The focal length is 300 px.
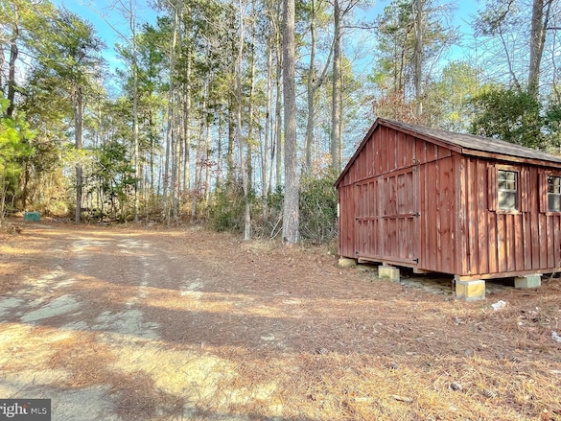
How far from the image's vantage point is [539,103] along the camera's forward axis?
37.0 feet

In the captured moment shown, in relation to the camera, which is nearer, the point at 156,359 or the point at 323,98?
the point at 156,359

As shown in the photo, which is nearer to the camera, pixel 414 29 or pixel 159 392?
pixel 159 392

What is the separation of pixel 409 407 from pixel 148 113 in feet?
84.5

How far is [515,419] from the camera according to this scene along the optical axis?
78.9 inches

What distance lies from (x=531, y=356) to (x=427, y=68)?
18.6 metres

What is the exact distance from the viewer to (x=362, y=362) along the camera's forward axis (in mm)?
2873

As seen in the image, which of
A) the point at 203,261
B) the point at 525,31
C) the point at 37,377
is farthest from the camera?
the point at 525,31

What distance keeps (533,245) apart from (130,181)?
20376 mm

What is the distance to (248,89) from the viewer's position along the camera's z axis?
17.7 m

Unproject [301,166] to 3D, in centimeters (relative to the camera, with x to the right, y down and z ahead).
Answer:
(128, -264, 1791)

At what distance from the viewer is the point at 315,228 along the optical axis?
1199 cm

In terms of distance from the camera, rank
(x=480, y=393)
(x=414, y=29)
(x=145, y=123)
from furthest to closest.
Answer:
(x=145, y=123) → (x=414, y=29) → (x=480, y=393)

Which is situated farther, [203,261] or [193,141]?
[193,141]

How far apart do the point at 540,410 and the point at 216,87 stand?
63.2 ft

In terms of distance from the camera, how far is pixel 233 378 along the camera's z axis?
264cm

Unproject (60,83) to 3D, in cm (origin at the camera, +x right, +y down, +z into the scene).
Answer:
(-1358, -785, 1902)

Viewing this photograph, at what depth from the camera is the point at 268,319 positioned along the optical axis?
4128mm

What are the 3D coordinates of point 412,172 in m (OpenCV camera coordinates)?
(2.87, -0.83, 6.40)

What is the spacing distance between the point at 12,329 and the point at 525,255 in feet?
28.0

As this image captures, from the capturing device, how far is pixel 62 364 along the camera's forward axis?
2942 mm

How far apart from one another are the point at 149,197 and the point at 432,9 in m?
21.4

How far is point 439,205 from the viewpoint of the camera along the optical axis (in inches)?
225
